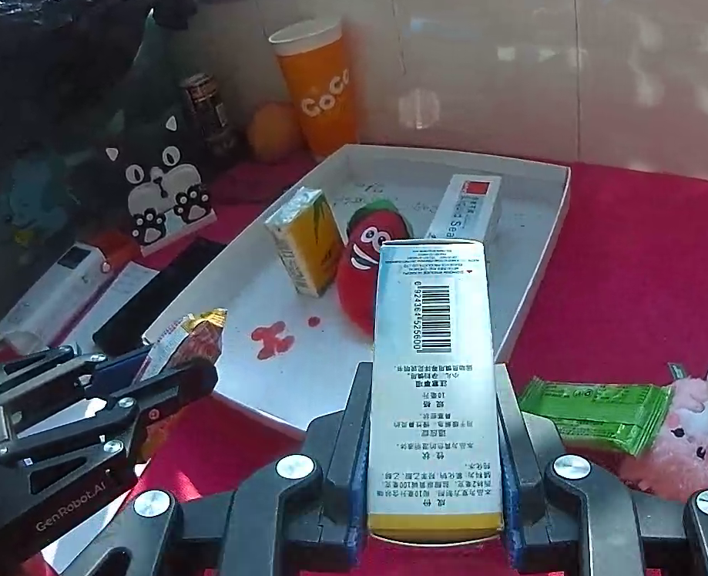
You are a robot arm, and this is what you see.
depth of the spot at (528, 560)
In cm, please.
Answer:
about 6.3 cm
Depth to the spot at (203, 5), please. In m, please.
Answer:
about 0.572 m
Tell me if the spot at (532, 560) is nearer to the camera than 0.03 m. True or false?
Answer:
false
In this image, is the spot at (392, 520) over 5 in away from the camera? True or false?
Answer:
false
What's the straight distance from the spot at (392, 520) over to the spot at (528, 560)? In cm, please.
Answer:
about 2.5 cm
